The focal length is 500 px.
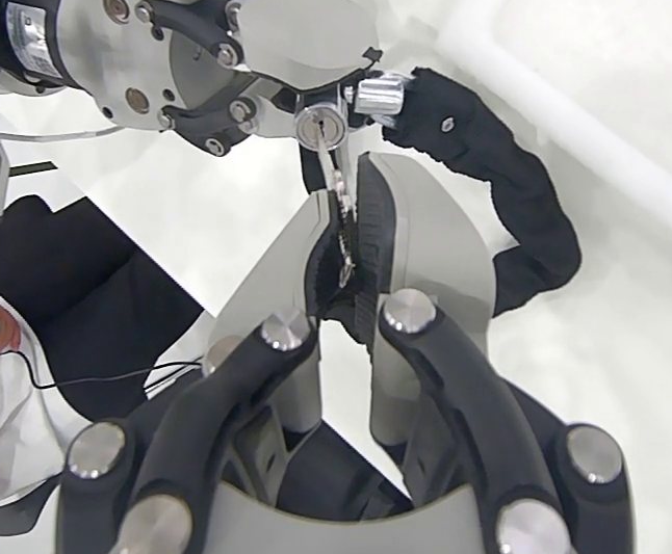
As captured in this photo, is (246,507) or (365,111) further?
(365,111)

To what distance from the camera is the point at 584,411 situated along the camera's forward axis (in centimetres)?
28.6

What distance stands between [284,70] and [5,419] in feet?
2.669

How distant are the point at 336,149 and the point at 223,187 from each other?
225 millimetres

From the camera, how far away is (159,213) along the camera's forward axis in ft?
1.461

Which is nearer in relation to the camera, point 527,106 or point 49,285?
point 527,106

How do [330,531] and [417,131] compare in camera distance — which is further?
[417,131]

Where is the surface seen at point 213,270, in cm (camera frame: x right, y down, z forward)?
(-10.6, -0.6, 42.9)

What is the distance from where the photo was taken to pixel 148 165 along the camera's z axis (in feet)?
1.412

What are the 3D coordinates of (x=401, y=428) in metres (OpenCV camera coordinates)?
(0.012, 0.028, 0.099)

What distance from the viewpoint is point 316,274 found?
0.108 m

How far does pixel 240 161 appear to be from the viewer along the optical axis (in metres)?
0.366

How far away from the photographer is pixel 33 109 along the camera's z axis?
50.6 cm

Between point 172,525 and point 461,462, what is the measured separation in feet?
0.126

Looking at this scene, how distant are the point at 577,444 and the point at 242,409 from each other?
0.050 m

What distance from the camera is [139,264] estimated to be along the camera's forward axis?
0.765 meters

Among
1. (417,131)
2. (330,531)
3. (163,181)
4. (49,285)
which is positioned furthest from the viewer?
(49,285)

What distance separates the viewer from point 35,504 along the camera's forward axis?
85.9 centimetres

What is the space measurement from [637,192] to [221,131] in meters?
0.177

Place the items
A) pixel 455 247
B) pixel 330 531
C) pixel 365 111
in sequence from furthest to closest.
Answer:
1. pixel 365 111
2. pixel 455 247
3. pixel 330 531

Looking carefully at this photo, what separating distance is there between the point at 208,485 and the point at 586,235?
0.231 m

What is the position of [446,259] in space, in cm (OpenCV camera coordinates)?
(2.1, -0.3, 10.0)

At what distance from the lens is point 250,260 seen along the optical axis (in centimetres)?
39.9
